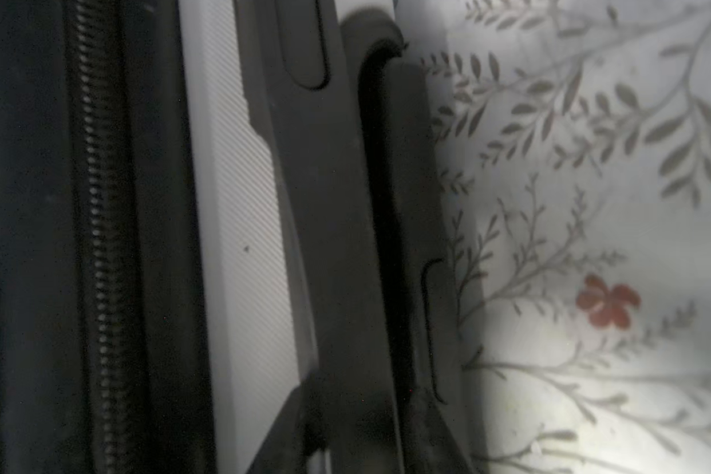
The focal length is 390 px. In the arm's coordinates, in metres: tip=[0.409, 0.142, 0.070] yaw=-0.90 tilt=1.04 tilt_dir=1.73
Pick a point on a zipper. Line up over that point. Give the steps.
Zipper: at (113, 328)
Going straight down, the gripper lands at: (448, 373)
Error right in the image ≈ -0.012 m
Error up in the image ≈ 0.026 m
Image right, in the arm's axes = (cos(yaw), sin(yaw)) = (cos(-0.90), sin(-0.90)) = (0.622, -0.783)
Image up, in the arm's axes = (-sin(yaw), cos(yaw)) = (0.783, 0.622)
Move = error right × image right + error up × image up = -0.012 × (0.622, -0.783) + 0.026 × (0.783, 0.622) = (0.013, 0.026) m
New position = tip + move = (0.409, 0.142) + (0.013, 0.026) = (0.422, 0.168) m
Length of the move = √(0.013² + 0.026²) = 0.029 m
Lined up already (within 0.02 m)? 0.029 ≥ 0.02, so no
